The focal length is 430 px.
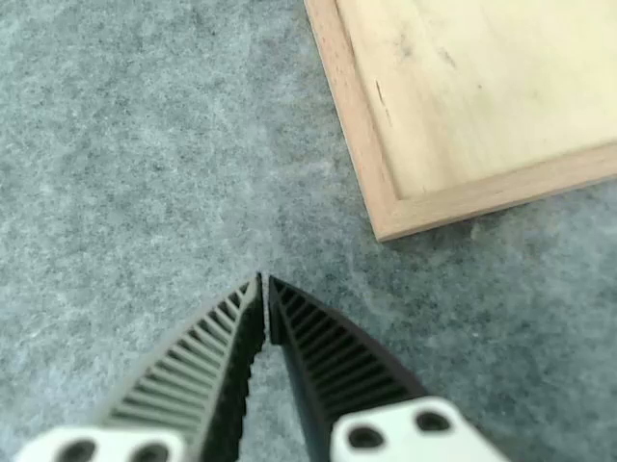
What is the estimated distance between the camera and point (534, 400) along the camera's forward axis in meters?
0.135

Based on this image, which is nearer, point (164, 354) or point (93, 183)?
point (164, 354)

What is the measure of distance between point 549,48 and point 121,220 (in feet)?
0.550

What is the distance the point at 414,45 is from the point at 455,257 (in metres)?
0.080

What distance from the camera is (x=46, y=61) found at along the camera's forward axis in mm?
181

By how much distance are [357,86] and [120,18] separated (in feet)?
0.345

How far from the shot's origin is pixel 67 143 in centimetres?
17.2

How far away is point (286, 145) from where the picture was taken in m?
0.161

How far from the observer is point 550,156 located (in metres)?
0.148

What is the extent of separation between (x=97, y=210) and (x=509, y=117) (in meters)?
0.153

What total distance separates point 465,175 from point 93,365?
14.4cm

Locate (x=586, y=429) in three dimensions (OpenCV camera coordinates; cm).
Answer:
(8.5, 6.0, 13.1)

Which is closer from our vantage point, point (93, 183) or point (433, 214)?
point (433, 214)

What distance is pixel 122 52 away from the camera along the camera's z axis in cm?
17.8

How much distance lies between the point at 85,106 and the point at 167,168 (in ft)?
0.148

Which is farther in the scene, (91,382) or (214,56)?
(214,56)

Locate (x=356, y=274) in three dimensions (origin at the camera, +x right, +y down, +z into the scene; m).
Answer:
(0.017, 0.014, 0.149)

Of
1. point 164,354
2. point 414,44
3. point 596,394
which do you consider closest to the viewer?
point 164,354

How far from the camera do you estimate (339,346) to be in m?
0.098

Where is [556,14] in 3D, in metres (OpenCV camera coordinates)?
(0.091, -0.079, 0.158)

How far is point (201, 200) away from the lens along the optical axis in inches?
6.32

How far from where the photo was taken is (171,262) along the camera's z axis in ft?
0.516

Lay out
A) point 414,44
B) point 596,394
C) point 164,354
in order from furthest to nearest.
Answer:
point 414,44
point 596,394
point 164,354
